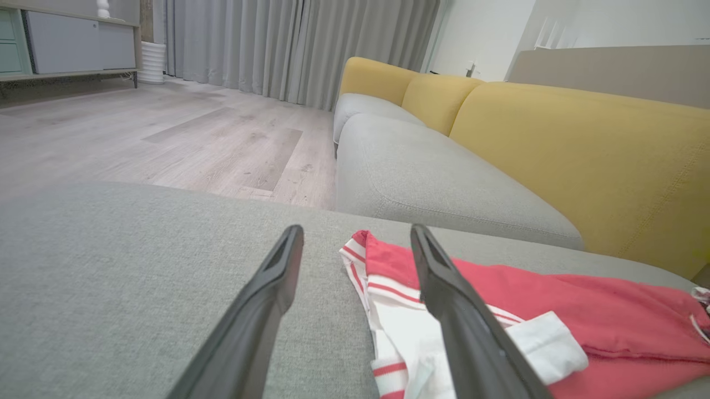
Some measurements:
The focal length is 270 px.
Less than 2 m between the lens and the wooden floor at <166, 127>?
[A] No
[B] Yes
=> [B]
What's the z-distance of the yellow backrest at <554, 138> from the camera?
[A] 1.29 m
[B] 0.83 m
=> [B]
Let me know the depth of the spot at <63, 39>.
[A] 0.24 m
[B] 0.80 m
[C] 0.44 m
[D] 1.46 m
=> [D]
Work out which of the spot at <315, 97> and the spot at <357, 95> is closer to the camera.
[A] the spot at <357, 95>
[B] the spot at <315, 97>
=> [A]
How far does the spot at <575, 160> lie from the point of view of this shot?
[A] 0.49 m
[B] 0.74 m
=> [B]
